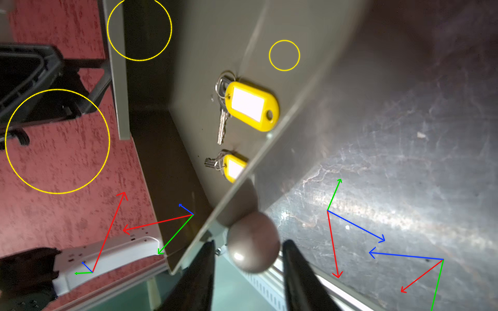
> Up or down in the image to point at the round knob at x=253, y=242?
Up.
